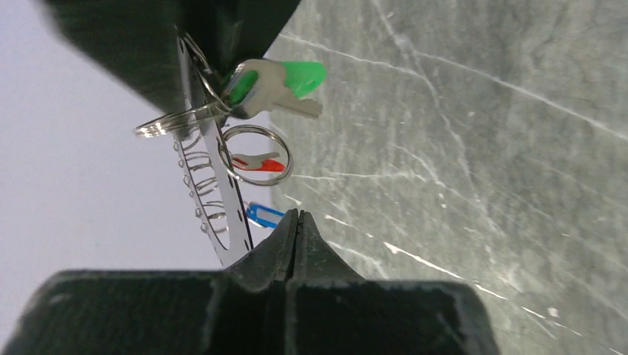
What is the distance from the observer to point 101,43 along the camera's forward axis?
7.1 centimetres

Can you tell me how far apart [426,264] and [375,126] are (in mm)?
167

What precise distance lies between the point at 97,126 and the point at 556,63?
0.50 m

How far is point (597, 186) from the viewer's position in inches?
8.84

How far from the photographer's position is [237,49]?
0.09m

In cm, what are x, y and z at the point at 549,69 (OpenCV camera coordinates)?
(17.6, -8.2, 23.6)

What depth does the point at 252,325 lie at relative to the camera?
49 mm

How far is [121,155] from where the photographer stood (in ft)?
1.45

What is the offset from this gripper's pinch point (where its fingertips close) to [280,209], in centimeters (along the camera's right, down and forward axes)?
(-5.4, 3.8, 43.4)

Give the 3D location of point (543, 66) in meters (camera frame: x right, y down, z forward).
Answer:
(0.174, -0.085, 0.239)

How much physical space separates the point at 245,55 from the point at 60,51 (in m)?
0.41

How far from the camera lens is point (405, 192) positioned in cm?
35.8

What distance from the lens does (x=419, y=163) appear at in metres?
0.34

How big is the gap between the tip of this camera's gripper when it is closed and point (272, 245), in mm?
50

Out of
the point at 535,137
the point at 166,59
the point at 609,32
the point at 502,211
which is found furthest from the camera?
the point at 502,211

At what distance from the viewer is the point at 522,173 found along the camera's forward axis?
0.858ft

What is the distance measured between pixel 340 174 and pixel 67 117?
0.35 meters

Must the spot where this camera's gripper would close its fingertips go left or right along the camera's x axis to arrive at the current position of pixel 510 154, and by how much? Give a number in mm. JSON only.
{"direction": "right", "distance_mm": 172}

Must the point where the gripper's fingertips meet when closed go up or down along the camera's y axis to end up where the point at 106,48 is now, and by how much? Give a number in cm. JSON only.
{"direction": "up", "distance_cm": 4.8}

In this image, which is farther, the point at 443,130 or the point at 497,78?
the point at 443,130

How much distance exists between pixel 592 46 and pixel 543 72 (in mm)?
30

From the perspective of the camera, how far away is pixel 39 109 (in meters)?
0.38

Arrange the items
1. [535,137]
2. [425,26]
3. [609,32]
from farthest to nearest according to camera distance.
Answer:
[425,26] → [535,137] → [609,32]

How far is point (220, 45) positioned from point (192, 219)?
1.582 feet

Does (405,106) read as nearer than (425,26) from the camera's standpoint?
No

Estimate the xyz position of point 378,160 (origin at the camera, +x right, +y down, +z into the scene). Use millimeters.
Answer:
(78, -23, 382)

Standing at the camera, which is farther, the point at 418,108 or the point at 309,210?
the point at 309,210
